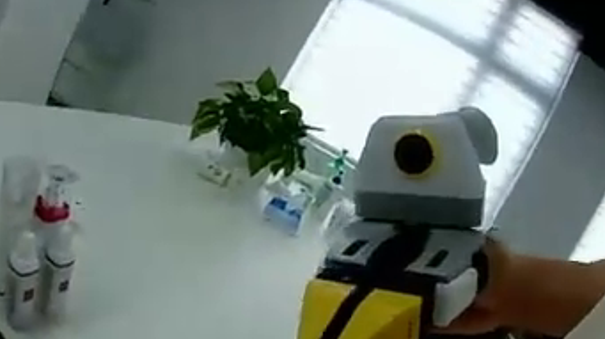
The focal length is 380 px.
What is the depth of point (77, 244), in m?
0.498
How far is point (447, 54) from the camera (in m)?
2.194
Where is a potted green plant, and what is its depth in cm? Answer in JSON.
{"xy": [254, 116], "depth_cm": 102.7}
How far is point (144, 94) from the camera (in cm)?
274.9
